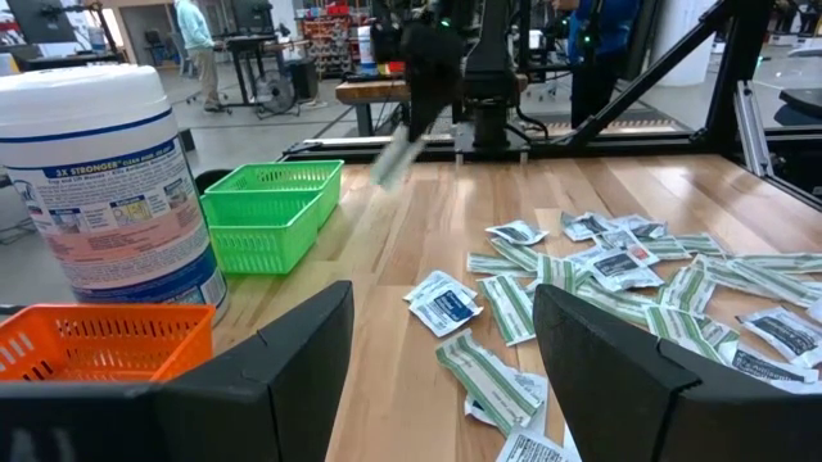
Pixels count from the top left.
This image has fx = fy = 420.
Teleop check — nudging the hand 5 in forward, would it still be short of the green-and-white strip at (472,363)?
Yes
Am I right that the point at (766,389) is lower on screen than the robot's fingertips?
Yes
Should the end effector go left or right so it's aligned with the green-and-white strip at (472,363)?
Right
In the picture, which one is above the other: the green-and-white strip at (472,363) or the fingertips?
The fingertips
